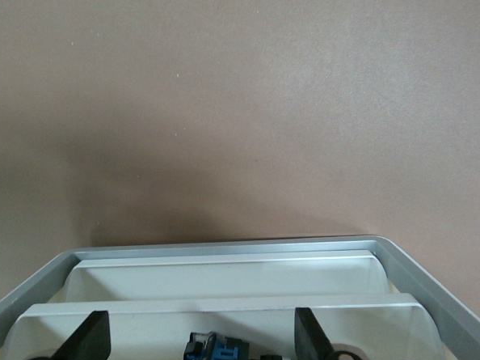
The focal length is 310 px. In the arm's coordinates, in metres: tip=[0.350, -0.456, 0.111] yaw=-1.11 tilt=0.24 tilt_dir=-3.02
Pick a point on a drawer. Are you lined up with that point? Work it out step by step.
Drawer: pixel (229, 319)
Going straight down, the gripper lands at: (204, 316)
Offset right in the image ≈ 0.011 m
Offset up in the image ≈ -0.022 m
Image right, in the arm's axes = (cos(yaw), sin(yaw)) = (cos(-1.11), sin(-1.11)) = (0.445, -0.896)
Image up, in the arm's axes = (-sin(yaw), cos(yaw)) = (0.896, 0.445)
Move = offset right · image right + offset up · image up = 0.011 · (0.445, -0.896) + (-0.022) · (0.896, 0.445) = (-0.015, -0.020) m
Target = tip + move = (0.350, -0.456) + (-0.015, -0.020) = (0.335, -0.476) m
Length of the move = √((-0.015)² + (-0.020)²) = 0.025 m
Lined up (within 0.02 m)? 0.025 ≥ 0.02, so no
